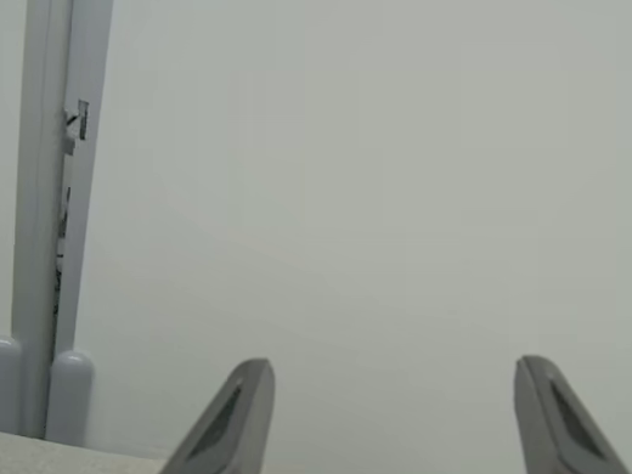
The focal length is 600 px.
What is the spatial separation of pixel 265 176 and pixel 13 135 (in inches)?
9.28

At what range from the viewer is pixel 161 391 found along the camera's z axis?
69.4cm

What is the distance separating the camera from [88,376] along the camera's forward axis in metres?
0.681

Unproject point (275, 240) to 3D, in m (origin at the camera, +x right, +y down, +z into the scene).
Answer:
(-0.043, 0.004, 0.647)

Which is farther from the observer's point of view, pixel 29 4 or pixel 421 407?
pixel 421 407

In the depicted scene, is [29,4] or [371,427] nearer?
[29,4]

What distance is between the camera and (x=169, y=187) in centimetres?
63.1

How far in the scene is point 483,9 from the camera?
1.922 ft

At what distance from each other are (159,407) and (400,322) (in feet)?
0.973

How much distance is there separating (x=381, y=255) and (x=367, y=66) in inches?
7.49

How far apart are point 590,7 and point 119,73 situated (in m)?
0.448

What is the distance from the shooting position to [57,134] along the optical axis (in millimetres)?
614

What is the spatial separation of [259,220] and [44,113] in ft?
0.713

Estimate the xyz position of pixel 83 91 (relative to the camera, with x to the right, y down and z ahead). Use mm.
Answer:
(-212, -131, 602)

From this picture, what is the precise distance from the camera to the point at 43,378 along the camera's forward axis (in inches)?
27.10

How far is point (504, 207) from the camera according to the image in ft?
2.094

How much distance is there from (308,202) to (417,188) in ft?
0.375

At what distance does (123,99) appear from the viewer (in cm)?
60.7

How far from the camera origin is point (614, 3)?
583 mm

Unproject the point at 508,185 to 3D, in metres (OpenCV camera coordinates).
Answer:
(0.203, -0.055, 0.632)
